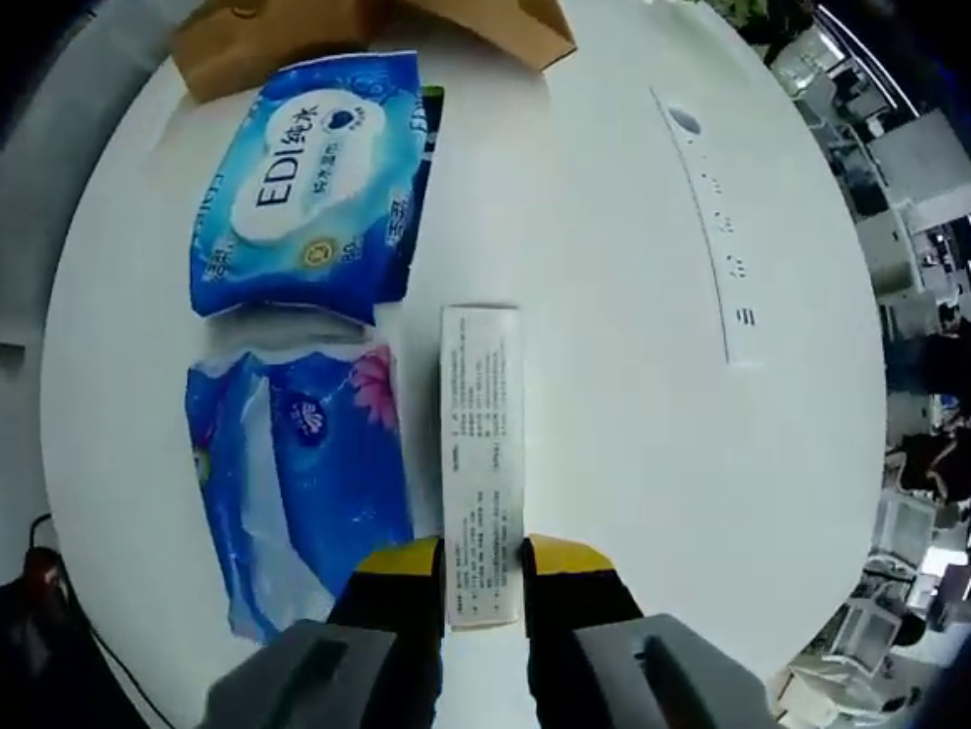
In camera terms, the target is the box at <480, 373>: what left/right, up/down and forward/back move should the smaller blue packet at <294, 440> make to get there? right: 6.4 cm, then up: 2.3 cm, then forward: 0.2 cm
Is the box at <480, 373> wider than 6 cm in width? nope
